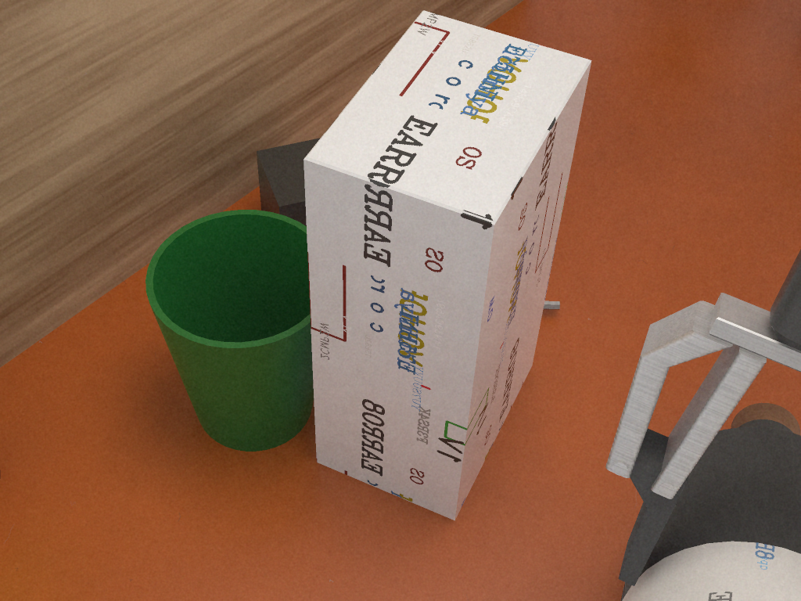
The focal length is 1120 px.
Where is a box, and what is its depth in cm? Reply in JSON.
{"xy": [435, 252], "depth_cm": 37.5}
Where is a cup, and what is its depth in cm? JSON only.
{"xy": [238, 301], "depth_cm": 51.8}
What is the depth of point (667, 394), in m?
0.54
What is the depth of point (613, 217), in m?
0.62
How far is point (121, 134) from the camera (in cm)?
52.1
